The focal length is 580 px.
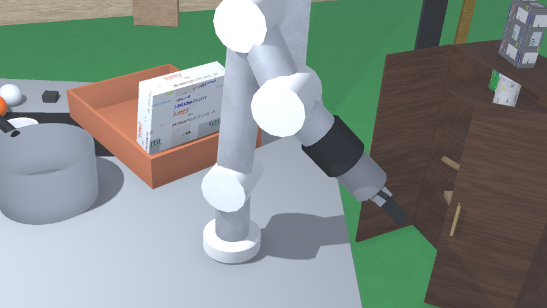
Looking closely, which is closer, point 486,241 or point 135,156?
point 135,156

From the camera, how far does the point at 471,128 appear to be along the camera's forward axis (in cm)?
181.6

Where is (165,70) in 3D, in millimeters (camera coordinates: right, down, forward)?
(-300, -231, 1610)

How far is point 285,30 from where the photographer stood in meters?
2.645

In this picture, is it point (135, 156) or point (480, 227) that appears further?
point (480, 227)

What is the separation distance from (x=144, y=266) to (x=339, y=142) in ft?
1.426

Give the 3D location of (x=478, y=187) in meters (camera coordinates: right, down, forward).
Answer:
(0.673, 0.111, 1.906)

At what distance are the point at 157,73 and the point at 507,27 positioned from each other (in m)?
1.262

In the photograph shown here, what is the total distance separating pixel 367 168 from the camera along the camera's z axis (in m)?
0.875

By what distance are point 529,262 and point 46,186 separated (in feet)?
5.267

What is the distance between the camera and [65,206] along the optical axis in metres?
1.119

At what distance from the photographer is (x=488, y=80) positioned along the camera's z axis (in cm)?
234.0

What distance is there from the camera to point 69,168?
1.086 meters

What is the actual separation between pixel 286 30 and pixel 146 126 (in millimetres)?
1471

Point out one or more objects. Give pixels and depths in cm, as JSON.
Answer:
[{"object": "pot", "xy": [42, 157], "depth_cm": 125.4}, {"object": "box", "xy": [179, 107], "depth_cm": 131.2}, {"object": "ball", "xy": [11, 94], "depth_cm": 148.5}, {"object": "block", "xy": [50, 96], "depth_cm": 153.6}]

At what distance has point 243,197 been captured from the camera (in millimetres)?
972

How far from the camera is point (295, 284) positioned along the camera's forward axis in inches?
40.12
